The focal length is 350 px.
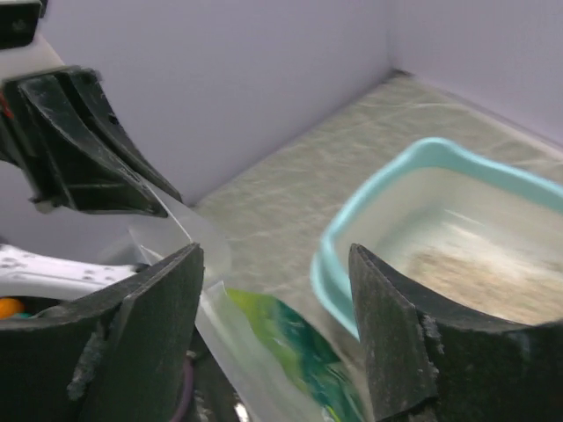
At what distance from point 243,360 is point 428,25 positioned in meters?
0.83

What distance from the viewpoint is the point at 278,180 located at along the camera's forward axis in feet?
2.64

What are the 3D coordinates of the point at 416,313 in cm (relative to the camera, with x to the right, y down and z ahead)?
(2.9, 2.3, 7.7)

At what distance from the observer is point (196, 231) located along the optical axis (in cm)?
23.7

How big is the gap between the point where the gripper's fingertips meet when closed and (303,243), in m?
0.53

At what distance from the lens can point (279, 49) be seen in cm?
75.4

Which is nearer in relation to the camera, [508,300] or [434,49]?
[508,300]

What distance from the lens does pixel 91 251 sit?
0.82m

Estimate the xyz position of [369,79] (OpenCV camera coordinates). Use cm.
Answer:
(21.9, -35.1, 93.2)

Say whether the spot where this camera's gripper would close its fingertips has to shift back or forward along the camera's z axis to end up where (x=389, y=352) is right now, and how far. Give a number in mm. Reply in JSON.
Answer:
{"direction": "back", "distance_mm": 59}

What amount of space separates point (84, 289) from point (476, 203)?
0.64 meters

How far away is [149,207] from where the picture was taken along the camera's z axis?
25.2cm

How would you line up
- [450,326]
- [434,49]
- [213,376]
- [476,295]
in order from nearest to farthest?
[450,326] → [476,295] → [213,376] → [434,49]

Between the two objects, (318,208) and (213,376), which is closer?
(213,376)

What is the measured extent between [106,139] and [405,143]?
65.2 centimetres

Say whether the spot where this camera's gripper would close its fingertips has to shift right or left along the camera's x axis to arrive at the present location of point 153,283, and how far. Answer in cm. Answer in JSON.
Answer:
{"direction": "left", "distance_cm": 3.3}

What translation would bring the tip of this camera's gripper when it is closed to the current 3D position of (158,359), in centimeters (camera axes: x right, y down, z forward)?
(-3.1, 2.4, -5.2)

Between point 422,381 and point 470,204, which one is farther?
point 470,204

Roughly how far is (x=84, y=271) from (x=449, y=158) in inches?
23.16

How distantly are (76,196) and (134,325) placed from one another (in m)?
0.22

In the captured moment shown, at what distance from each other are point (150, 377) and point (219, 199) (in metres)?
0.75

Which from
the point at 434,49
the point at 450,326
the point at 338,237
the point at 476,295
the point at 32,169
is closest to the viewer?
the point at 450,326

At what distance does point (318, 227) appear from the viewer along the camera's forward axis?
69.2cm

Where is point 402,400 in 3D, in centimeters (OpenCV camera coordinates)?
(2.7, 4.5, 8.0)

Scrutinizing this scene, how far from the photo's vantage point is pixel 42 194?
257 millimetres

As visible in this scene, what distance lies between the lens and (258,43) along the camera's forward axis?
723 millimetres

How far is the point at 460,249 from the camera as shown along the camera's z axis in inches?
22.86
